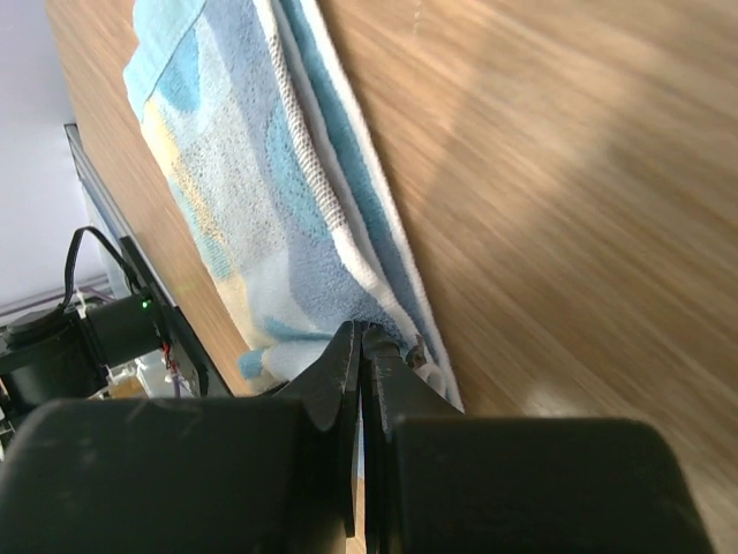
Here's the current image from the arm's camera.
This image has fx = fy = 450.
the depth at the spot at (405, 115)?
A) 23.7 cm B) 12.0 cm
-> B) 12.0 cm
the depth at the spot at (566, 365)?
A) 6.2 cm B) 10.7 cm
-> B) 10.7 cm
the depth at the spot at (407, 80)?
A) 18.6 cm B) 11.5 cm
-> B) 11.5 cm
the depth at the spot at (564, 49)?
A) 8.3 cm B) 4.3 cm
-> A) 8.3 cm
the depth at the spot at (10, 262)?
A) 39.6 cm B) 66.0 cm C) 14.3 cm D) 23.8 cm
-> B) 66.0 cm
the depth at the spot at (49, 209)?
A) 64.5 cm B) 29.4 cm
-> A) 64.5 cm
